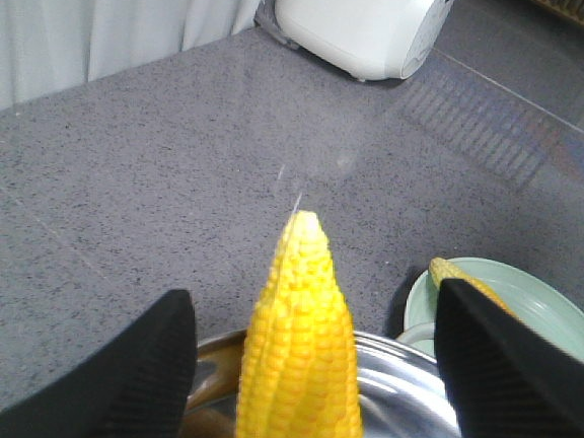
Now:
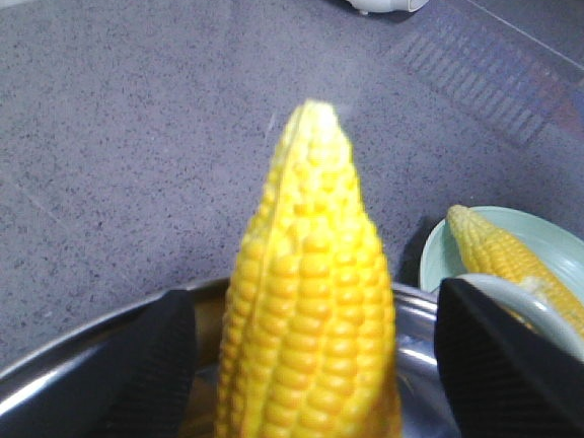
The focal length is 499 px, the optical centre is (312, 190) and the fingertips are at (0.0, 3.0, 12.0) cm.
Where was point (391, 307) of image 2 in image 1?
[353, 351]
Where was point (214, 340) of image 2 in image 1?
[231, 374]
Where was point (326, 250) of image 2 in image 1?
[309, 314]
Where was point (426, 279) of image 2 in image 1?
[410, 322]
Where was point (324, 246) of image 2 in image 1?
[308, 311]
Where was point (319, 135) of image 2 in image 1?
[306, 235]
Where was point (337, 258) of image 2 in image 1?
[316, 318]
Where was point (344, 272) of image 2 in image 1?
[320, 327]
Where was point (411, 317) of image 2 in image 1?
[374, 356]
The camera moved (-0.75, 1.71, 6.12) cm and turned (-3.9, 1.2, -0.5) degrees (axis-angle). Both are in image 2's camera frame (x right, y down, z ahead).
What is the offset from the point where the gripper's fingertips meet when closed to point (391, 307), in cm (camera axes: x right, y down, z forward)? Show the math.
In image 1: (353, 351)
Lens distortion: small
Corrected for the turn = (353, 351) rotated by (3.9, -1.2, 0.5) degrees = (341, 314)
Shift in x = 341 − 391 = -50 px
Pixels from centre = 341 − 312 = 29 px
Depth = (focal length × move right − pixels from centre × move ahead) ÷ shift = (499 × (-0.75) − 29 × 6.12) ÷ (-50) = (-374.25 − 177.48) ÷ (-50) = -551.73 ÷ (-50) = 11.0 cm
Right of the camera = (x − centre x) × depth ÷ focal length = (391 − 312) × 11.0 ÷ 499 = 1.7 cm
Down from the camera = (y − centre y) × depth ÷ focal length = (307 − 190) × 11.0 ÷ 499 = 2.6 cm
From the fingertips = (right, down, depth) − fingertips = (1.7, 2.6, 11.0) − (0.0, 3.0, 12.0) = (1.7, -0.4, -1.0) cm
If I closed now, would that point be between the fingertips? yes
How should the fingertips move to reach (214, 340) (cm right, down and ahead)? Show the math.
In image 1: (231, 374)
Lens distortion: small
Corrected for the turn = (231, 374) rotated by (3.9, -1.2, 0.5) degrees = (221, 336)
Shift in x = 221 − 214 = 7 px, too small to triangulate
Estimated depth ≈ 13.6 cm
Right of the camera = (x − centre x) × depth ÷ focal length = (214 − 312) × 13.6 ÷ 499 = -2.7 cm
Down from the camera = (y − centre y) × depth ÷ focal length = (340 − 190) × 13.6 ÷ 499 = 4.1 cm
From the fingertips = (right, down, depth) − fingertips = (-2.7, 4.1, 13.6) − (0.0, 3.0, 12.0) = (-2.7, 1.1, 1.6) cm
If I closed now, would that point be between the fingertips? maybe
